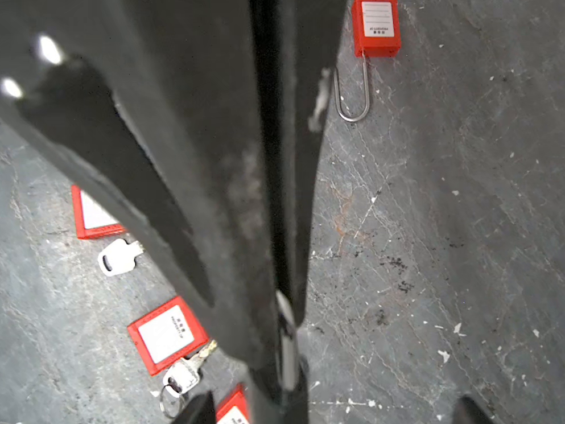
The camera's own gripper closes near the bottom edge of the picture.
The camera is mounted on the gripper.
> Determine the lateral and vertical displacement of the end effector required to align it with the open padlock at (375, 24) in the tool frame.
right by 1.6 in / up by 2.4 in
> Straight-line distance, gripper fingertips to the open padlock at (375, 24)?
roughly 12.3 in
